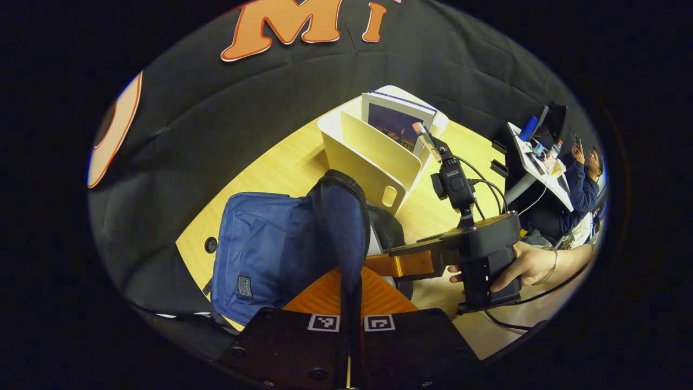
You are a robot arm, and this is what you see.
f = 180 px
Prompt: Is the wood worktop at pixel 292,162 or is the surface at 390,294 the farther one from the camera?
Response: The wood worktop at pixel 292,162.

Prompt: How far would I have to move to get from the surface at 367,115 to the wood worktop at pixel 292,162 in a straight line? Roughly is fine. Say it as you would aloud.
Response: Eleven inches.

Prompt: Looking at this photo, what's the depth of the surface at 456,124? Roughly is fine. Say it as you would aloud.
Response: Twenty-three inches.

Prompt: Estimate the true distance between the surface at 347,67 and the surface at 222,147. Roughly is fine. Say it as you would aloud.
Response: Twenty-one inches.

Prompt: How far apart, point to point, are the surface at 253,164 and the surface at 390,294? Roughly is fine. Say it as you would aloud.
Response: Twenty-three inches.

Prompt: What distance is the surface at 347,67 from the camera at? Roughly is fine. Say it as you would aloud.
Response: Eighteen inches.

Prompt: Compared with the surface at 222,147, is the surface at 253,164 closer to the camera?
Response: No.

